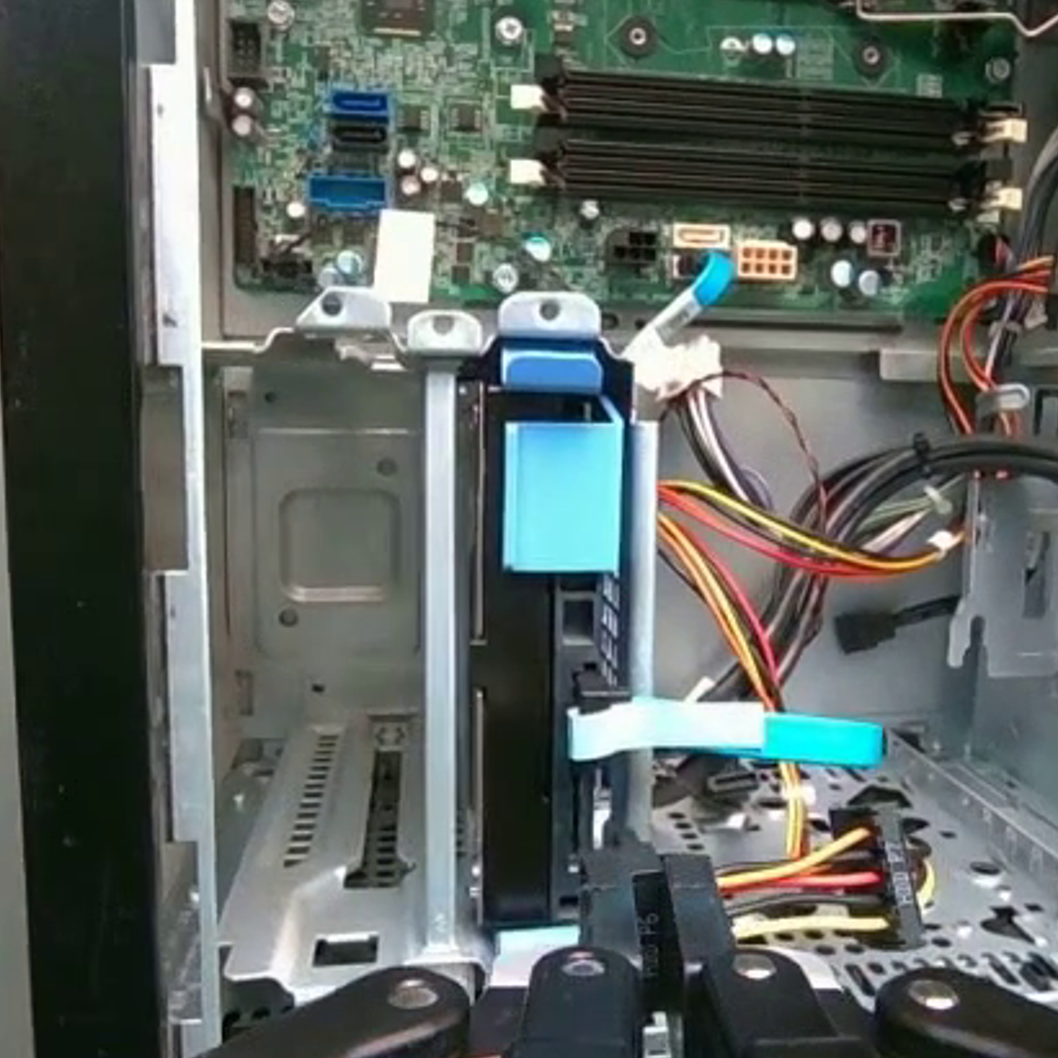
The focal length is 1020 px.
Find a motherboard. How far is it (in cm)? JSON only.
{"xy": [509, 78], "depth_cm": 30.6}
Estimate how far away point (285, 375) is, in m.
0.319
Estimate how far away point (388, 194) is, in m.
0.303
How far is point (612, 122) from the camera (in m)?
0.307
